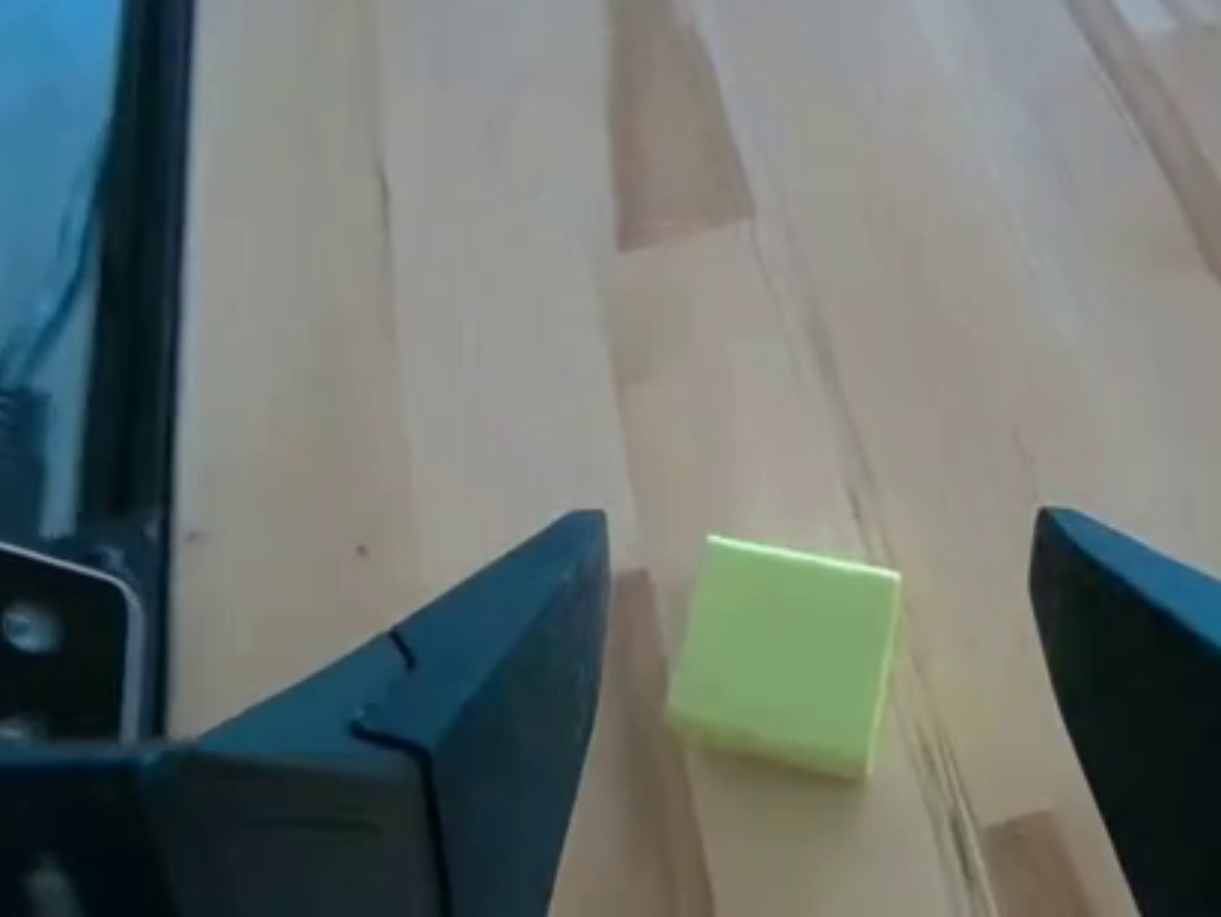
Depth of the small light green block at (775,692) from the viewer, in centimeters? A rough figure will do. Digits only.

14

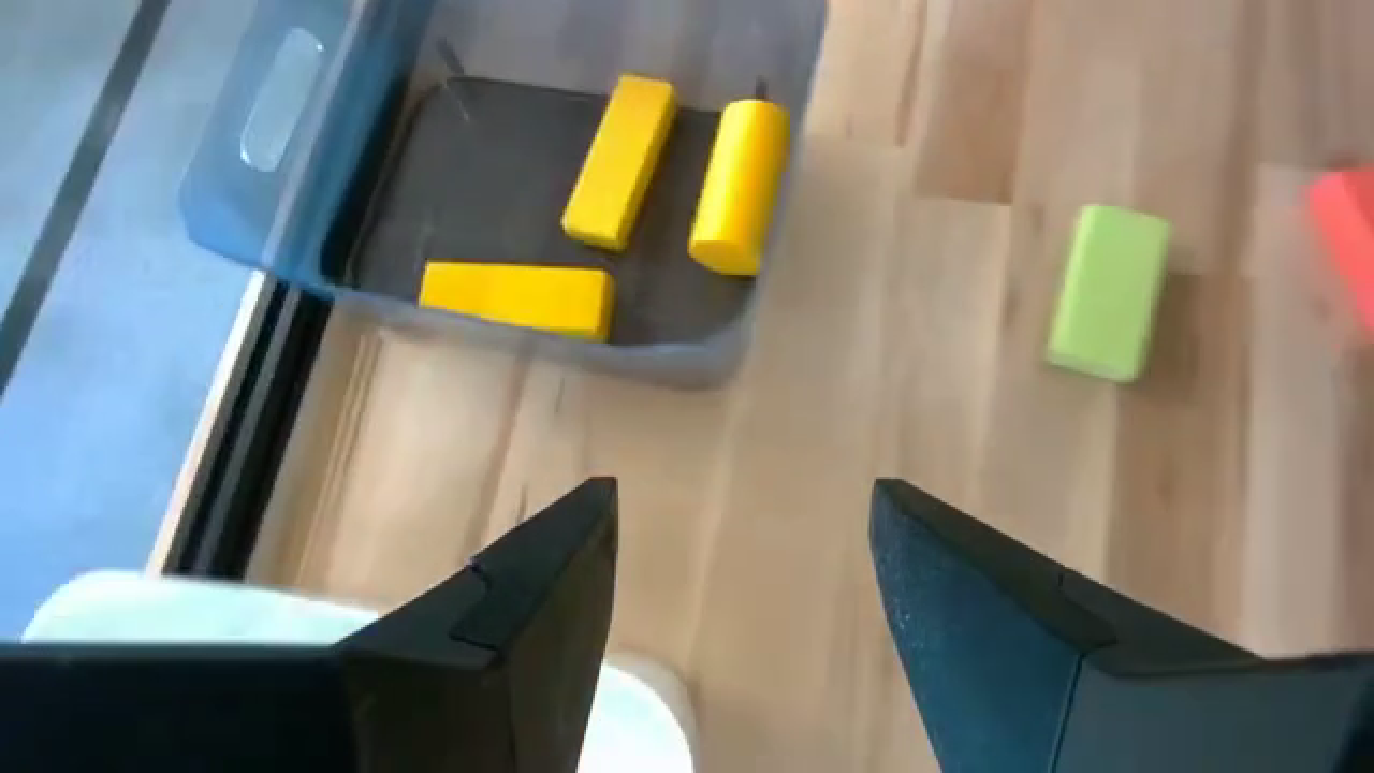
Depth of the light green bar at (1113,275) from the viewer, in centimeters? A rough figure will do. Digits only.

25

